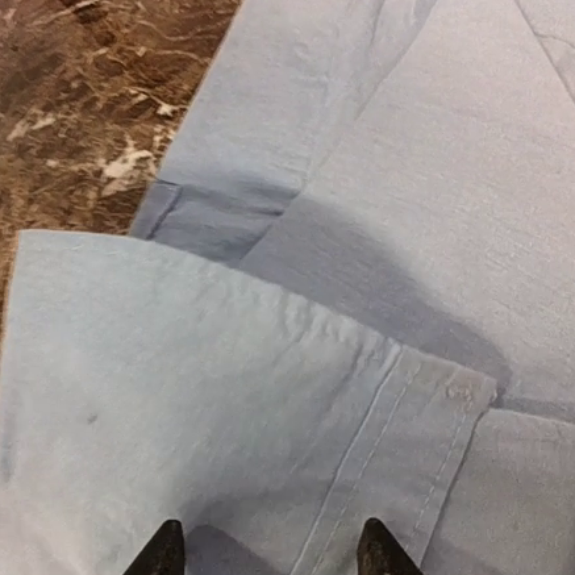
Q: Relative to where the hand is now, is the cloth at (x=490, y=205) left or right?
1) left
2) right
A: 2
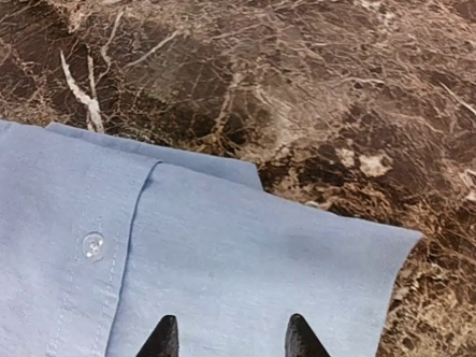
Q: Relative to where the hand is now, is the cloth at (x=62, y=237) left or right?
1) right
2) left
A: 2
